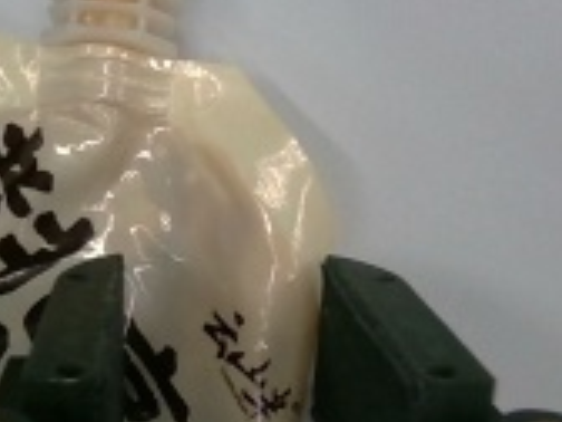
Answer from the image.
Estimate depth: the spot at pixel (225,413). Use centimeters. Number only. 10.2
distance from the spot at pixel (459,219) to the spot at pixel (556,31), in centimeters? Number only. 3.7
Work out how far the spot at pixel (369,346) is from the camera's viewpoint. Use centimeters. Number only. 7.9
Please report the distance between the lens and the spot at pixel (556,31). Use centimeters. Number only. 13.2
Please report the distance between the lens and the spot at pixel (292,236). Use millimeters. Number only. 110
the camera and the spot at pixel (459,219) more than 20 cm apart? No
